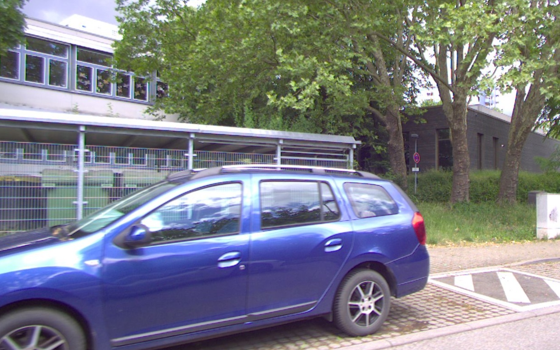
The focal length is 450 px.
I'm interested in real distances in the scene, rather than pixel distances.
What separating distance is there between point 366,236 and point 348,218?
228mm

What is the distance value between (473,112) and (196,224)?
3282cm

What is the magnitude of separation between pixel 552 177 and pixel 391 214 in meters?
23.7

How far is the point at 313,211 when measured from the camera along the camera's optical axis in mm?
4567

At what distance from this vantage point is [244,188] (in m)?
3.82

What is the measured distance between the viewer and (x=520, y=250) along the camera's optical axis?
8248 mm

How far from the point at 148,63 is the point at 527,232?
55.6 ft

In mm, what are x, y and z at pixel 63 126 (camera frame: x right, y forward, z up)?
(-4167, 9359, 915)

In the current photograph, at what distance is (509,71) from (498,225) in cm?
408

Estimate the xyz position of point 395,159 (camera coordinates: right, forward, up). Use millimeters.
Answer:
(5346, 20211, 696)

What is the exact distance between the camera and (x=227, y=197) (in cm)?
413

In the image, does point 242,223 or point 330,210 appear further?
point 330,210

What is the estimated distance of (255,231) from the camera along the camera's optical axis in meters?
3.75

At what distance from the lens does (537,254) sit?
304 inches

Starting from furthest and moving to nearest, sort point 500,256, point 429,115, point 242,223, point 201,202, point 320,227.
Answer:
point 429,115, point 500,256, point 201,202, point 320,227, point 242,223

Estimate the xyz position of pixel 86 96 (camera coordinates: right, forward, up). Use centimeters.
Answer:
(-1075, 2693, 425)

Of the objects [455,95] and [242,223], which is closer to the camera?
[242,223]

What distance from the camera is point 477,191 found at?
24.5 metres

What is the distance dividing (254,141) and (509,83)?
6.63 metres

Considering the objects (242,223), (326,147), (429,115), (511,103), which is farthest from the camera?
(429,115)

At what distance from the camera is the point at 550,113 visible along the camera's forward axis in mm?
31514

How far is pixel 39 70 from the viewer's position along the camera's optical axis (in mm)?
29461

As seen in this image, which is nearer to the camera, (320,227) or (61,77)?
(320,227)
